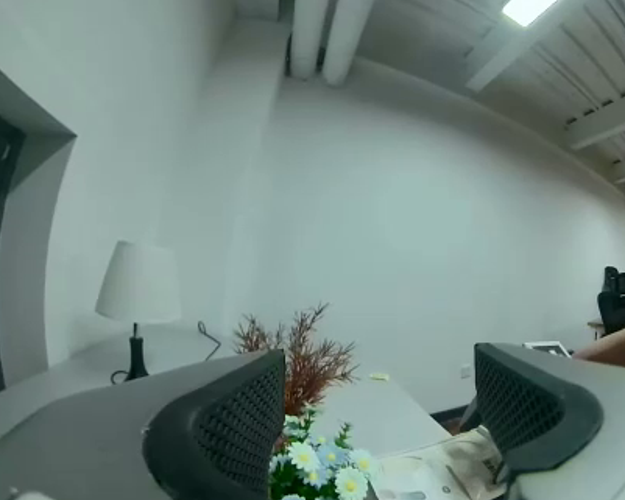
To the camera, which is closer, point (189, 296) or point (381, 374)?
point (381, 374)

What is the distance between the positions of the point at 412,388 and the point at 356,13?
84.76 inches

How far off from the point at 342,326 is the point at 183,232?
930mm

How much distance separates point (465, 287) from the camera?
1348mm

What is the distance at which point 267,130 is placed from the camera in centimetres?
129.4

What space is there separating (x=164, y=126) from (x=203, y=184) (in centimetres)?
30.5

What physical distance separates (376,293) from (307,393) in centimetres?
100.0

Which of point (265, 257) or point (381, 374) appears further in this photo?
point (265, 257)

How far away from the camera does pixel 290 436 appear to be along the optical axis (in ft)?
0.805

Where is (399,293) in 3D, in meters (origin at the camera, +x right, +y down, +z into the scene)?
(0.507, 0.270, 1.325)

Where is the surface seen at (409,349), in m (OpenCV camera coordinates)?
(0.564, 0.631, 1.317)

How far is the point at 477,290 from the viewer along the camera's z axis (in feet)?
4.443

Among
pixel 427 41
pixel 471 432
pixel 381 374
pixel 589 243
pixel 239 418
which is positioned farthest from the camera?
pixel 589 243

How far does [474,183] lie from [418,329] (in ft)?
3.667

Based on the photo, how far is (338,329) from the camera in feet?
4.267

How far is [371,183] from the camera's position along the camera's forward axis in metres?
1.333

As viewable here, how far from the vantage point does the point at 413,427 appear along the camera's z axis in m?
0.446

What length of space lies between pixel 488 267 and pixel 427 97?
1360mm

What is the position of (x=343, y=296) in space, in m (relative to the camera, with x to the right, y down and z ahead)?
(0.168, 0.264, 1.307)

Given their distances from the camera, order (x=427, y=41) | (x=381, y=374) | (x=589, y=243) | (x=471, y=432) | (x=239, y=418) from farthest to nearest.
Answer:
(x=589, y=243), (x=427, y=41), (x=381, y=374), (x=471, y=432), (x=239, y=418)

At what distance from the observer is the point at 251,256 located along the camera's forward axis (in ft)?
4.211

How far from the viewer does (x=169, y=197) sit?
3.467ft
